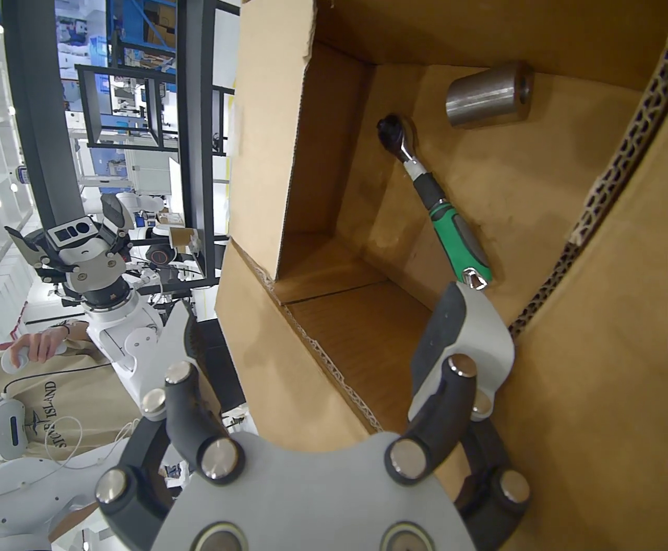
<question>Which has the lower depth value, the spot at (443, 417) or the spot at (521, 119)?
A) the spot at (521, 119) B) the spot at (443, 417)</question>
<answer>B) the spot at (443, 417)</answer>
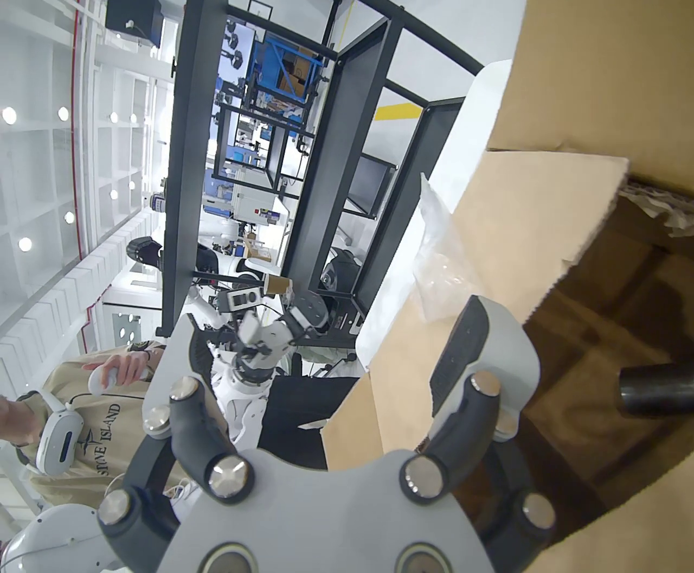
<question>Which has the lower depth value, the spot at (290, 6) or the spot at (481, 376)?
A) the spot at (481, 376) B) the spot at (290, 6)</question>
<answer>A) the spot at (481, 376)</answer>
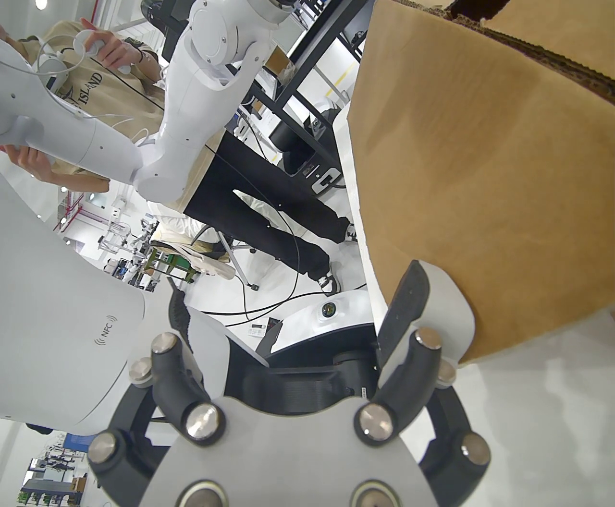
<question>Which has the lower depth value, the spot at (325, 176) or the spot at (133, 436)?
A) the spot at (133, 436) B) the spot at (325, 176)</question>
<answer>A) the spot at (133, 436)</answer>
